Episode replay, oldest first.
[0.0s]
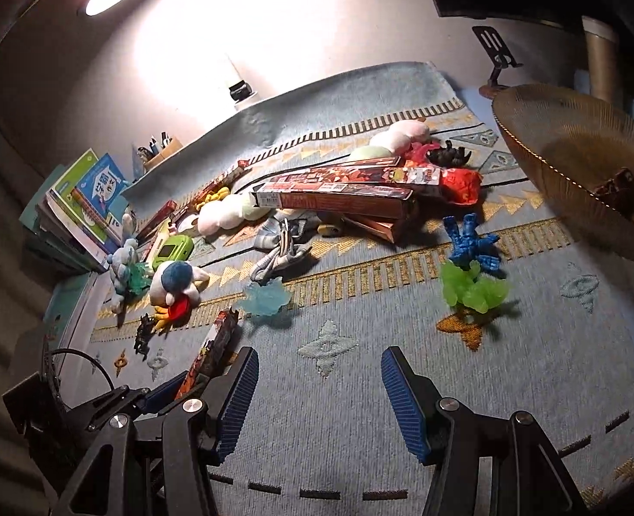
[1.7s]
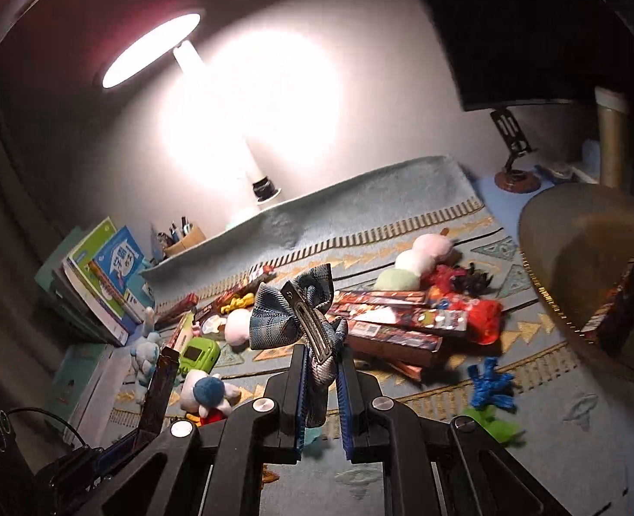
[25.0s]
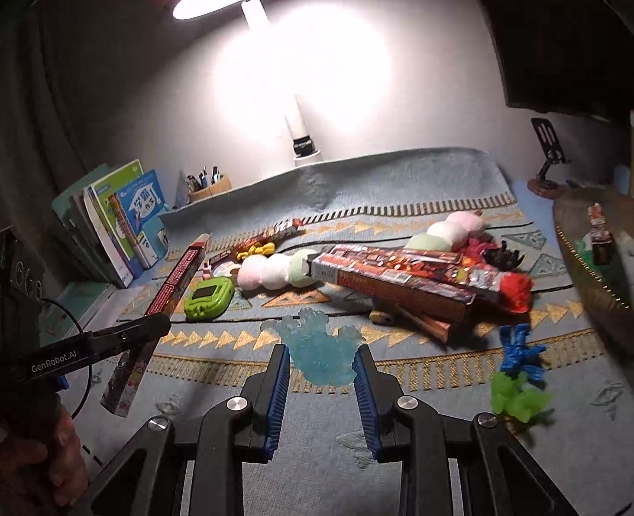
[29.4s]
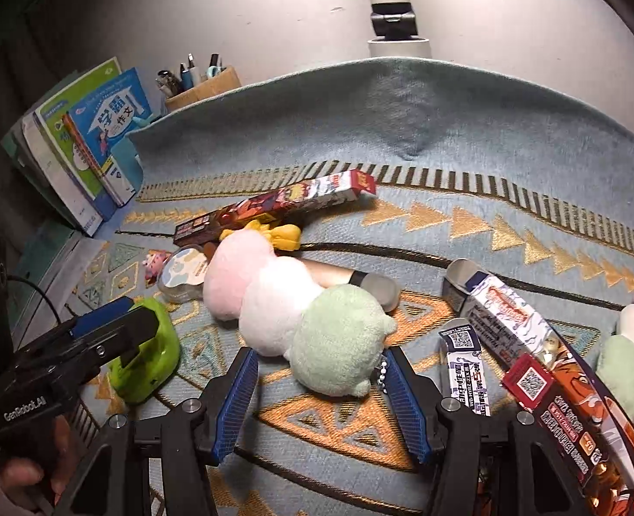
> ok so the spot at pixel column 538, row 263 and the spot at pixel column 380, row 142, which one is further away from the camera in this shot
The spot at pixel column 380, row 142
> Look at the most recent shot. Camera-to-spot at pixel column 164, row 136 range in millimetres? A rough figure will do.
About 261 millimeters
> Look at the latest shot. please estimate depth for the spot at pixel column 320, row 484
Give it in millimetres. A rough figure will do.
About 88 millimeters
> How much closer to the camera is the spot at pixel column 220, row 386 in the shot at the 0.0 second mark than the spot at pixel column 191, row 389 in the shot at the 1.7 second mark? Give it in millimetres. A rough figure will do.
180 millimeters
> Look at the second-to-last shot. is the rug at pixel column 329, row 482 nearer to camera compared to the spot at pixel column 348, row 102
Yes
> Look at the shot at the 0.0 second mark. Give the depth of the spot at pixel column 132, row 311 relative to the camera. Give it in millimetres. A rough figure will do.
About 333 millimeters
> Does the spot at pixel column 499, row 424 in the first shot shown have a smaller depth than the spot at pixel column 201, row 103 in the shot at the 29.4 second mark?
Yes
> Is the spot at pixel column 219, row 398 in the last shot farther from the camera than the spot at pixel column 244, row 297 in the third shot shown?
No
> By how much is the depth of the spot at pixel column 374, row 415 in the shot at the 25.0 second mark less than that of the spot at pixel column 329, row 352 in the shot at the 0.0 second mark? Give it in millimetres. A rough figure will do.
108 millimeters
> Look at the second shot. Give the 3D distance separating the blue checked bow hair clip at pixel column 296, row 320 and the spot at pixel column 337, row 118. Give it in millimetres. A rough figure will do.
About 399 millimeters
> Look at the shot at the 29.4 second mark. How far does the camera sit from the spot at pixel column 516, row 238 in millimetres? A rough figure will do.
About 134 millimeters
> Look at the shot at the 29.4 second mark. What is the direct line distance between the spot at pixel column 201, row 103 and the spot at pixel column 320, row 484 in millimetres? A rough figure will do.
About 297 millimeters
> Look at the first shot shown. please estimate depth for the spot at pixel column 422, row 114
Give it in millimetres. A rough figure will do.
About 348 millimeters
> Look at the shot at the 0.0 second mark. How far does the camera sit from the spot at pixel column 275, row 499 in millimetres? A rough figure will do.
About 120 millimeters
